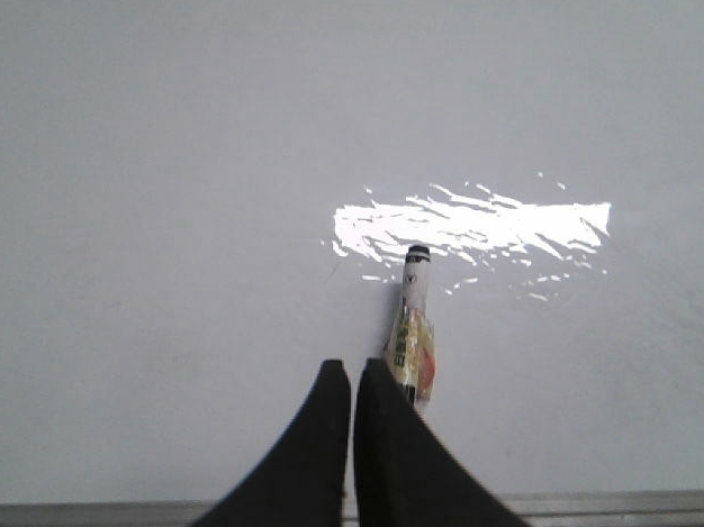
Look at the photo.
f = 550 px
Okay, how far behind the spot at x=547, y=384 does the spot at x=373, y=145 sit (mm)?
Answer:
57 mm
Who is nearer to the camera, the spot at x=46, y=360 or the spot at x=667, y=319?
Answer:
the spot at x=46, y=360
How far does the spot at x=292, y=387 lie from the point of view of this shot (mm)?
Answer:
309 mm
